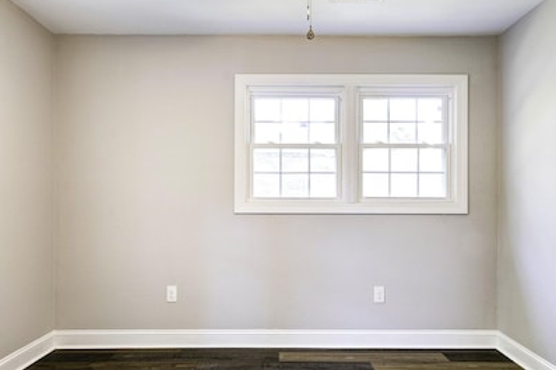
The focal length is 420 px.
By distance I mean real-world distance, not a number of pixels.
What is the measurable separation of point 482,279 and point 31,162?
11.4 ft

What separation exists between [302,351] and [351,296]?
56 cm

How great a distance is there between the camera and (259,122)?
3.42m

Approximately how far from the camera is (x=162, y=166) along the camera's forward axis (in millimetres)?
3333

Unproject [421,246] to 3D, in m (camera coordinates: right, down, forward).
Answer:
(1.12, 0.48, 3.28)

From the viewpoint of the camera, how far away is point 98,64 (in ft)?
11.0

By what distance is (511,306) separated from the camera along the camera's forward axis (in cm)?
306

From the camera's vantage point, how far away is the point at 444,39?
131 inches

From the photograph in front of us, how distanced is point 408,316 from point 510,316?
28.7 inches

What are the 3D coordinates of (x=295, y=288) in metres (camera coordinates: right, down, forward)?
(0.14, 0.81, 3.29)

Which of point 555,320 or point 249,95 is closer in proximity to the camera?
point 555,320

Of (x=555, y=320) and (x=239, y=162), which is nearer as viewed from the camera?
(x=555, y=320)

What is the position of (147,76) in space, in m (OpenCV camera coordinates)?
(-1.01, -0.84, 3.36)

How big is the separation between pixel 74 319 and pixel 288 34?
9.08 feet

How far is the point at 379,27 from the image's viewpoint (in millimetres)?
3147

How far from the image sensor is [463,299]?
3255 millimetres

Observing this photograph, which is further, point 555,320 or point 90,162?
point 90,162

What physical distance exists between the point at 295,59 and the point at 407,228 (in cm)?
159

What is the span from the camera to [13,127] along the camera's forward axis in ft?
9.48

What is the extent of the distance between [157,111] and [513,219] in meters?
2.81

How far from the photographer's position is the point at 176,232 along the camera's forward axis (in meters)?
3.32
